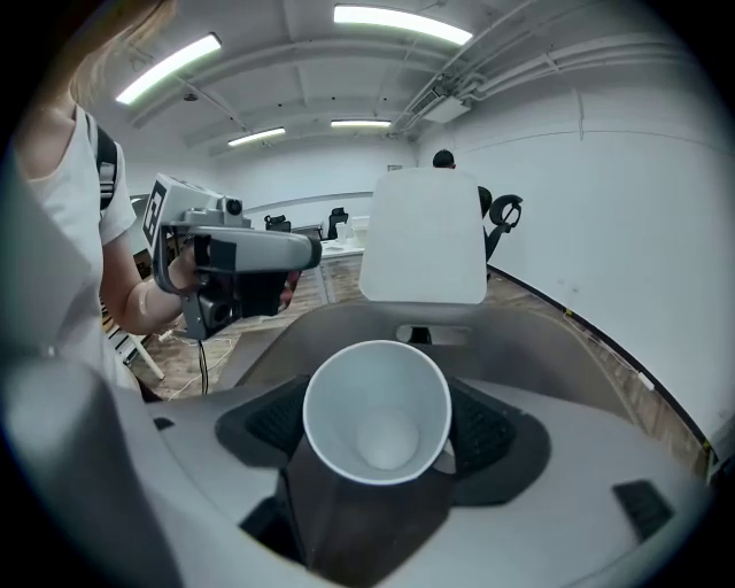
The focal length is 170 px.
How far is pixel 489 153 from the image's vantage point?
6.628ft

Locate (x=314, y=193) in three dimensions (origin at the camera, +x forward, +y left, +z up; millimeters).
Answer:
(4151, 1666, 2697)

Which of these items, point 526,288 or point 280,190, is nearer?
point 526,288

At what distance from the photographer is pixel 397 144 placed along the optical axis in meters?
3.932

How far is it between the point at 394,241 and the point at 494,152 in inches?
130.61

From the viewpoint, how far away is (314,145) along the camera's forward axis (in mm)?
3544

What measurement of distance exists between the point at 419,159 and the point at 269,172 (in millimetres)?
4115

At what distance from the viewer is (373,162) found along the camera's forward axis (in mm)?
4081

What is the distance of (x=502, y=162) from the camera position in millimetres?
1870

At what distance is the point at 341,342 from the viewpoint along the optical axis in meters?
0.166

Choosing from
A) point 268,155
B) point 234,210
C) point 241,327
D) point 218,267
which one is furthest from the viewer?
point 268,155

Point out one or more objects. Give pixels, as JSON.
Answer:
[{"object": "cup", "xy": [377, 408]}, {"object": "basket wall", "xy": [541, 345]}]

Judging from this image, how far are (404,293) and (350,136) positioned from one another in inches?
213.54

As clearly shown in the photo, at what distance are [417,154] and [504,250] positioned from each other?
3.847 meters

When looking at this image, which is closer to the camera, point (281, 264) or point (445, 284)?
point (281, 264)

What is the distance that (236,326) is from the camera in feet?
5.615

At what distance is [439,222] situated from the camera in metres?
0.177

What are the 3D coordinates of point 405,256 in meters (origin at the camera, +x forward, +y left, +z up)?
(0.192, -0.034, 0.041)
